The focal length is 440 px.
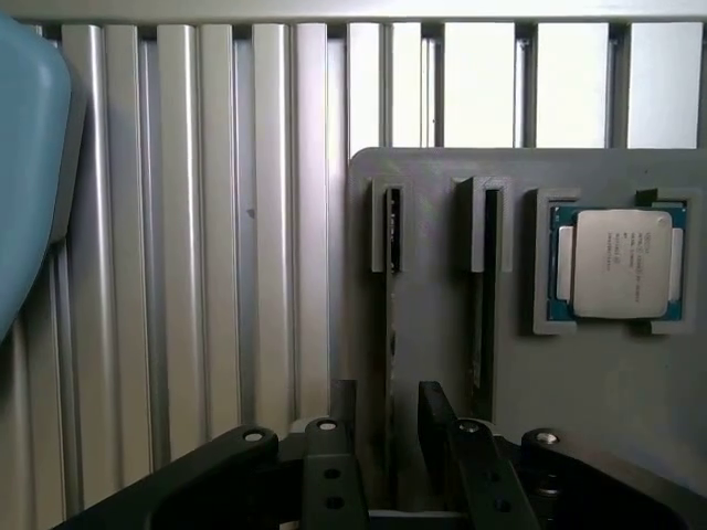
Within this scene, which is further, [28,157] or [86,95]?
[86,95]

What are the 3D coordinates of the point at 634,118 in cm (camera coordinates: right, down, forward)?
(12.1, -6.5, 18.4)

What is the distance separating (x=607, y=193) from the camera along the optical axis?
0.179 metres

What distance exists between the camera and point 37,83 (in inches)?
5.85

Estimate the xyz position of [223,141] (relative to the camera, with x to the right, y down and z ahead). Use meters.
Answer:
(-0.055, -0.055, 0.187)

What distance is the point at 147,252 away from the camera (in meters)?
0.191

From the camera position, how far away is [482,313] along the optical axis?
16.9cm

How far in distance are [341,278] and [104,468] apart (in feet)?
0.450

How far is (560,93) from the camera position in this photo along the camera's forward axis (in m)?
0.184

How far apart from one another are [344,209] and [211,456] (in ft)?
0.393

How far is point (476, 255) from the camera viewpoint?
15.8cm

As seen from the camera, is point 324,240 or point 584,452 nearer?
point 584,452

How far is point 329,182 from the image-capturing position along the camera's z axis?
188 millimetres

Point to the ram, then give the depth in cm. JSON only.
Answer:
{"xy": [389, 309], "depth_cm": 16.3}

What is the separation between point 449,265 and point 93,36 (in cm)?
17.9

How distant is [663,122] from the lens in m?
0.184

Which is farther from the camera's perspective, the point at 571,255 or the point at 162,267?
the point at 162,267

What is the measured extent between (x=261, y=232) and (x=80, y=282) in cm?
8.4
